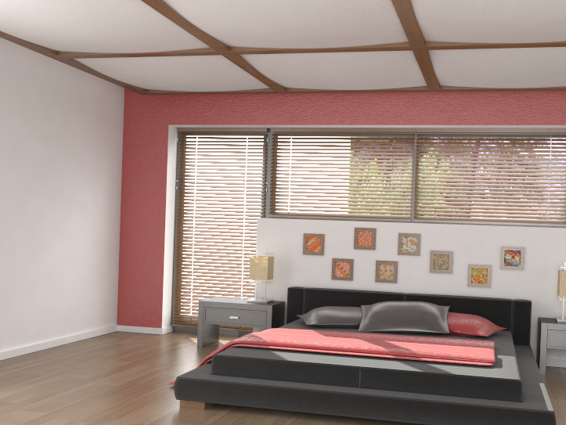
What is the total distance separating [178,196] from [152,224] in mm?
399

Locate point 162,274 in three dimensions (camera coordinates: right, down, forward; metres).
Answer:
(-1.21, 0.62, 7.03)

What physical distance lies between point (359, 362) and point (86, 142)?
3.68 metres

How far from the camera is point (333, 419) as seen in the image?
3999 millimetres

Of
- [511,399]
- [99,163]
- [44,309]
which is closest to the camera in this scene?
[511,399]

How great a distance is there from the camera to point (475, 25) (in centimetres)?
405

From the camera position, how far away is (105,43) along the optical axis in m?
4.89

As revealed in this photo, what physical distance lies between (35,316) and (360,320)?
2714 millimetres

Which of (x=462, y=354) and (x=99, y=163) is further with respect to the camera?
(x=99, y=163)

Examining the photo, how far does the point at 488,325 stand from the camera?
5.37 meters

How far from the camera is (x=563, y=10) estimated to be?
12.1 feet

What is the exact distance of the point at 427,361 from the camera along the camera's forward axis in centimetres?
422

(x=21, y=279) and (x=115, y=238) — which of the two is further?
(x=115, y=238)

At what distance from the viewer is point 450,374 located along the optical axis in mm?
3865

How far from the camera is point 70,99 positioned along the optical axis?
20.8ft

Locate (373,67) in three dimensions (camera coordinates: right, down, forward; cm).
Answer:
(69, -109, 525)

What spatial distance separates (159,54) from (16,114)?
1306 mm

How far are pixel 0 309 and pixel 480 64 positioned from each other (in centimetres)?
408

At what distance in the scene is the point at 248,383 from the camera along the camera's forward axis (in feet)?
13.3

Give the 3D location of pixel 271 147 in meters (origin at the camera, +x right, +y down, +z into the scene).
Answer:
(-0.11, -0.64, 6.97)

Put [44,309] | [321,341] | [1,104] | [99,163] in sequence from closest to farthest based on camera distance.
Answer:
[321,341], [1,104], [44,309], [99,163]

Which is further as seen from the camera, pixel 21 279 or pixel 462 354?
pixel 21 279

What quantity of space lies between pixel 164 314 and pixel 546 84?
4.20m
